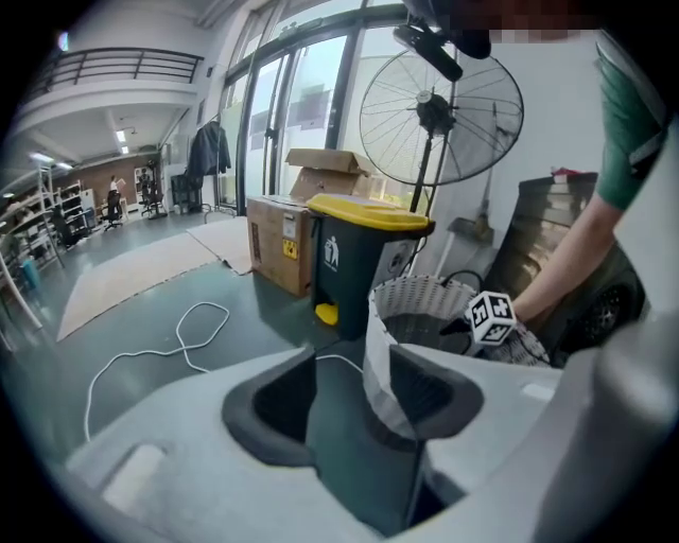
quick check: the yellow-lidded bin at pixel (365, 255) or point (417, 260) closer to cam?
the yellow-lidded bin at pixel (365, 255)
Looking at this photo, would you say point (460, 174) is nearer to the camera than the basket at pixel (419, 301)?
nope
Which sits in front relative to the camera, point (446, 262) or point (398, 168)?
point (446, 262)
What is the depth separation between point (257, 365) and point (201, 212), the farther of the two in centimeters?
213.3 cm
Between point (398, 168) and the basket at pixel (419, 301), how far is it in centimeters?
94.5 cm
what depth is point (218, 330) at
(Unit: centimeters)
55.6 cm
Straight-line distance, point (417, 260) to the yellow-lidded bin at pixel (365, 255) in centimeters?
70.5 cm
